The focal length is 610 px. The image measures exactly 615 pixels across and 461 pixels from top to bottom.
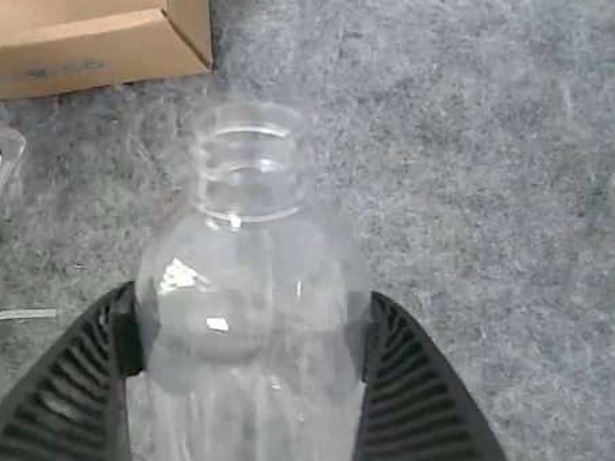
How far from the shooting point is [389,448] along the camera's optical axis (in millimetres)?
91

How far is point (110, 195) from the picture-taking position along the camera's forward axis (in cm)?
25.1

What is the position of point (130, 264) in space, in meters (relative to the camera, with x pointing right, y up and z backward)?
(-0.073, -0.014, -0.247)

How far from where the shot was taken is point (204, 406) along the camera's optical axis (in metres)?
0.129

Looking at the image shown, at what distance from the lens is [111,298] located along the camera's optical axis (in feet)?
0.409

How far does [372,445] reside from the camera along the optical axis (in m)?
0.092

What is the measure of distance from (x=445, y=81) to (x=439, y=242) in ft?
0.205

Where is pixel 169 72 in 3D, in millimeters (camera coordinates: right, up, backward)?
(-56, 65, -245)

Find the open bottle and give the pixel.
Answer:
[250,261]

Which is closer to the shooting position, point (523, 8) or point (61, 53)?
point (61, 53)

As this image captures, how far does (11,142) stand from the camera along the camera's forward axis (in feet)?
0.851

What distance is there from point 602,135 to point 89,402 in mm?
204

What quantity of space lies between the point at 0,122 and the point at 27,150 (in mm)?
19

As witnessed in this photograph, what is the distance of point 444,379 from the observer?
104 mm

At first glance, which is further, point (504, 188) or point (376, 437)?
point (504, 188)

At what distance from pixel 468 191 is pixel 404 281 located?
42 millimetres

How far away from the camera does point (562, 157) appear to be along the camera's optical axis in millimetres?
229

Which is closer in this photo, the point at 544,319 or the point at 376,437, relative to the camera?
the point at 376,437
